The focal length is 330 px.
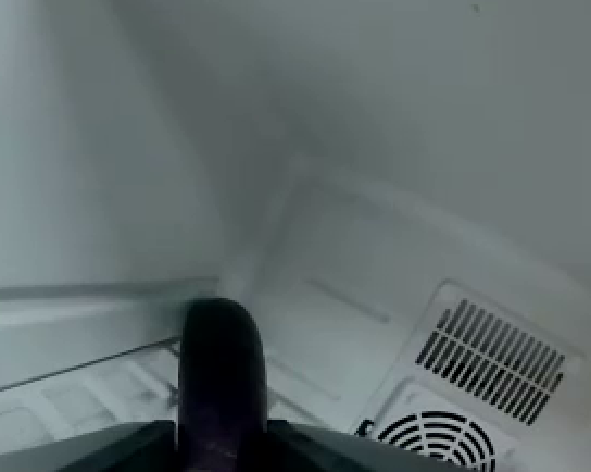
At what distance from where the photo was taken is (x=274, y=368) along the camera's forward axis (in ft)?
0.66

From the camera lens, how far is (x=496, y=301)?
180 millimetres

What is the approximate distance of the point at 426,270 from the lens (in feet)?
0.62

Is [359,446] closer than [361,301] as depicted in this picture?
Yes

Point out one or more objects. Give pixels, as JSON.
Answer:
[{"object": "fridge", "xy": [503, 29]}, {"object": "eggplant", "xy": [224, 368]}]

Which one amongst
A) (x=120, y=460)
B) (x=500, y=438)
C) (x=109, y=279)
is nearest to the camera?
(x=120, y=460)

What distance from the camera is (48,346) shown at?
96 mm

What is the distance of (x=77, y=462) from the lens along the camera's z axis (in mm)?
57

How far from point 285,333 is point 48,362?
0.449 ft

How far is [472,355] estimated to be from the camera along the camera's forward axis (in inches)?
7.11

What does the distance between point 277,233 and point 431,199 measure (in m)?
0.09

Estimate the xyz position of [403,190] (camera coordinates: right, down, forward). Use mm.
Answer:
(60, -25, 185)

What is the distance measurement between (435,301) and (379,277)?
0.04 m

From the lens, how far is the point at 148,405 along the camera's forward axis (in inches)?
4.83

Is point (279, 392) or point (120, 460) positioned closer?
point (120, 460)

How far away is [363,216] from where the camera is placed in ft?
0.64

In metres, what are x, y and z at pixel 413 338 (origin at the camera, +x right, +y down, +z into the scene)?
(0.071, 0.058, 0.188)
